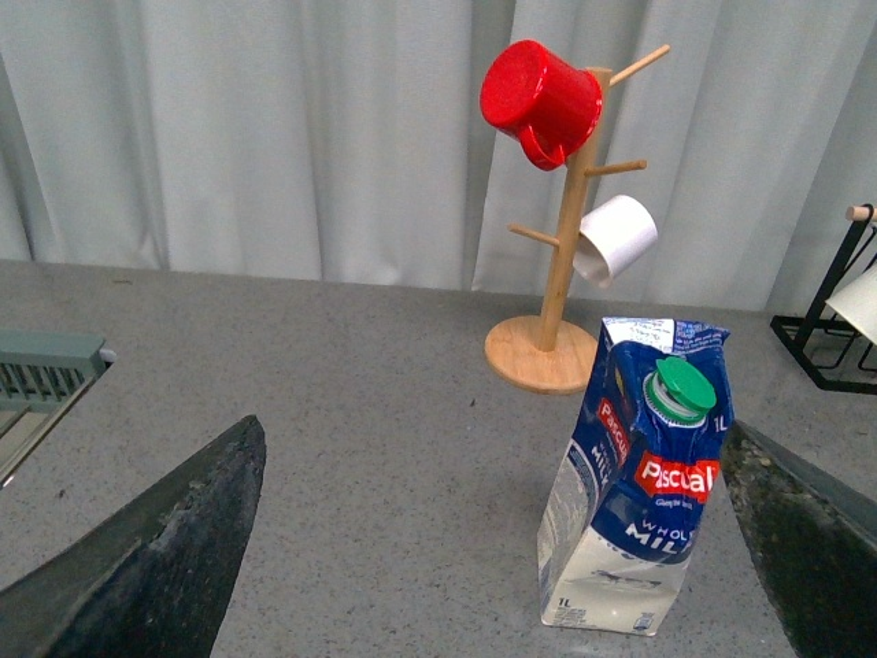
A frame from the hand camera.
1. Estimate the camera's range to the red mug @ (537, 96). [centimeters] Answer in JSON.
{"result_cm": 39.1}
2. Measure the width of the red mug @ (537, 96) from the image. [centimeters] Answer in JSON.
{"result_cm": 9.5}
